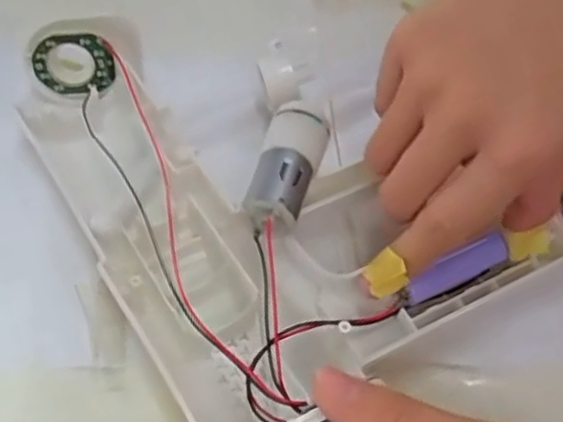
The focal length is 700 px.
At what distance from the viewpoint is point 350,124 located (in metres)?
0.372

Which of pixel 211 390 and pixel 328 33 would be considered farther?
pixel 328 33

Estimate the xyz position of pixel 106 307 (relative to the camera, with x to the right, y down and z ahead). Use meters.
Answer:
(-0.075, 0.041, 0.300)

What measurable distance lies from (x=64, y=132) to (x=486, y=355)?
0.223 meters

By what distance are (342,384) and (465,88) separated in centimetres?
10.7

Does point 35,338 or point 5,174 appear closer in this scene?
point 35,338

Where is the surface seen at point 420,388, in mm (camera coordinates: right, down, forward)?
(58, 74, 293)

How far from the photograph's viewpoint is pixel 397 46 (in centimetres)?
25.9

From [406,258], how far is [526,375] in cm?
8.1

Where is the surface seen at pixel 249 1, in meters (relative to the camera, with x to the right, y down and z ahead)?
(-0.020, -0.128, 0.431)

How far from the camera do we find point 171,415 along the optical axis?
27.6 cm

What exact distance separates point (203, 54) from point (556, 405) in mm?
262

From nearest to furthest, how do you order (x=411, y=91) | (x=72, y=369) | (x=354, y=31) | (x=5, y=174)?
(x=411, y=91) → (x=72, y=369) → (x=5, y=174) → (x=354, y=31)

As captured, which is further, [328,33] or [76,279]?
[328,33]

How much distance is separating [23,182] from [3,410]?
0.110 metres

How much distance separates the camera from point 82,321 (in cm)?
29.5

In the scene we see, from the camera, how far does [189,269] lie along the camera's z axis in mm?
315

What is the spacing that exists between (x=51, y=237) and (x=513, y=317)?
20.8cm

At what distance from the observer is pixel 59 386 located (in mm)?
279

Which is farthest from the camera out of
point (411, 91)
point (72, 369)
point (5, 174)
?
point (5, 174)

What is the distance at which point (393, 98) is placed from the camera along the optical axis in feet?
0.884

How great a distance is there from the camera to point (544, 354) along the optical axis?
0.302m

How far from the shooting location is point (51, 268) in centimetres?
30.7
